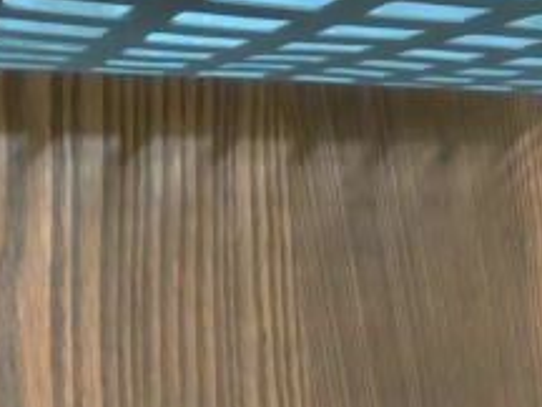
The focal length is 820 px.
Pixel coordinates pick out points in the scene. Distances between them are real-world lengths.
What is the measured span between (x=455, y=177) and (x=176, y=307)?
145 millimetres

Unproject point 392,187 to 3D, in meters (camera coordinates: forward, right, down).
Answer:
(0.366, 0.053, -0.007)

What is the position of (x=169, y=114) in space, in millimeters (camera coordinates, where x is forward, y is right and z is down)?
(327, -41, -36)

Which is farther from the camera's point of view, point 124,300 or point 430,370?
point 430,370

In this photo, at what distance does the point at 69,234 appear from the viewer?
30.6 centimetres

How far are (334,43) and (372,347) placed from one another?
17.2 cm

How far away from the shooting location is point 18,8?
0.18 metres

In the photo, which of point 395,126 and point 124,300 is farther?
point 395,126

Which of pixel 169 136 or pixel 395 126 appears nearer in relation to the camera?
pixel 169 136

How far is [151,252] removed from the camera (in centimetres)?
31.8

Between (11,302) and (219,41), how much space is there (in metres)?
0.14

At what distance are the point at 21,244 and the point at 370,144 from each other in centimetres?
15.6

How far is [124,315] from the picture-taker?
0.31 metres

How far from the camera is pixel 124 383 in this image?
30.9 centimetres

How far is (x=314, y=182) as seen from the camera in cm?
35.0

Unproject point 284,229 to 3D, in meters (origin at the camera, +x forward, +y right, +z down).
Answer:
(0.343, 0.005, 0.011)

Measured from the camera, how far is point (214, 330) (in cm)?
32.6

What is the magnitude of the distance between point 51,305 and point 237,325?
7.5cm

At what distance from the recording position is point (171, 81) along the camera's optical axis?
1.077 ft

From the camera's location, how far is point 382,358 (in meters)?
0.35

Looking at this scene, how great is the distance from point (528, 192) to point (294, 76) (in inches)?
6.07
